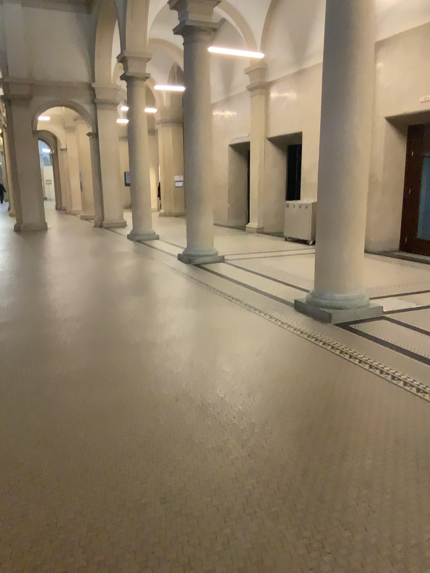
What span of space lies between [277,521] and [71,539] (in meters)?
0.92

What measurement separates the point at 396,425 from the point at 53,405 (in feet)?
7.47

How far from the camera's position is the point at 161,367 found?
399cm

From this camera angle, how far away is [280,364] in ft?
13.1

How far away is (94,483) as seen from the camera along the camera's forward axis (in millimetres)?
2443

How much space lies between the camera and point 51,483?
2.45m

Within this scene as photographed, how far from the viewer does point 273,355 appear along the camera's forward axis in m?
4.20

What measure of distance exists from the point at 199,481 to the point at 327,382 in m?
1.52

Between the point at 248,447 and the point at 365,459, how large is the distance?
65cm

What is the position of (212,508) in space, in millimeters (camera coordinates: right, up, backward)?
(-6, -1083, -2258)

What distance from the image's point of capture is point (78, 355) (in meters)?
4.22

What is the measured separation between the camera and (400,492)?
2365mm

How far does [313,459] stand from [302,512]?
451 millimetres

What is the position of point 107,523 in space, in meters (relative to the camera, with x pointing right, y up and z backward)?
(-0.48, -1.11, -2.16)

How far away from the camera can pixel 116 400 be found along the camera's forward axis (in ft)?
11.0

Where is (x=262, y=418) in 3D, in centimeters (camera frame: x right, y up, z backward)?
(31, -90, -310)

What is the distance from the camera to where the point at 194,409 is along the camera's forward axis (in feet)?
10.6
